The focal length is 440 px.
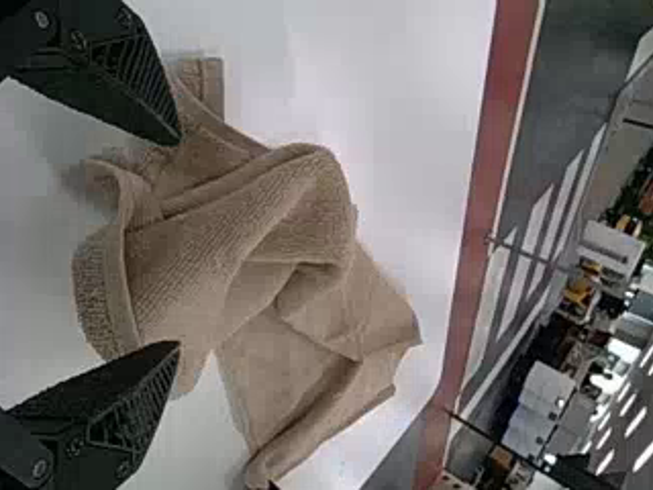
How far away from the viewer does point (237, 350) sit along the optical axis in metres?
0.386

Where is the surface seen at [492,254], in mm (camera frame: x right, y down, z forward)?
(1485, 81, 3870)

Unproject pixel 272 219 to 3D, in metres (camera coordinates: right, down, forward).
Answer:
(-0.027, -0.013, 0.222)

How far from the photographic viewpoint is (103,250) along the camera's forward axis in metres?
0.202

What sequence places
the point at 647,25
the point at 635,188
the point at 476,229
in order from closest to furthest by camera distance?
1. the point at 476,229
2. the point at 647,25
3. the point at 635,188

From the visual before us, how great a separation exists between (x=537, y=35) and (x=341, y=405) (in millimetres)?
2962

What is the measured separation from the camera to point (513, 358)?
23.281 ft

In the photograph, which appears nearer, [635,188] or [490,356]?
[490,356]

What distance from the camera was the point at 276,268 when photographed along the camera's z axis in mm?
277

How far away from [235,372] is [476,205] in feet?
9.643

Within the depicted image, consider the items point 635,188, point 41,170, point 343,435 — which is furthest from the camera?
point 635,188

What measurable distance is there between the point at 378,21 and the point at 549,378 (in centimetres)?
843.9

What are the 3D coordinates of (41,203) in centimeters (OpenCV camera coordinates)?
(-14.0, -2.1, 22.3)

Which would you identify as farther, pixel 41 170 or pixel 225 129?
pixel 225 129

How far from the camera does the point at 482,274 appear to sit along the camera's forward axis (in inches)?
154.56

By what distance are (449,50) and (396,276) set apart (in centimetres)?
27.6

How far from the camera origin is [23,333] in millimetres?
242

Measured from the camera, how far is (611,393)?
8417mm

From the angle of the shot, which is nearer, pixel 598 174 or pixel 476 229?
pixel 476 229

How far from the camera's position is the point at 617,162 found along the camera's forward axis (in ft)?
23.714

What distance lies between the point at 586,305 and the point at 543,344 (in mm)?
1075

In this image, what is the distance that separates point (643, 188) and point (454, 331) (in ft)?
26.696

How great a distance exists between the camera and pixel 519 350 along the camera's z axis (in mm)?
7298
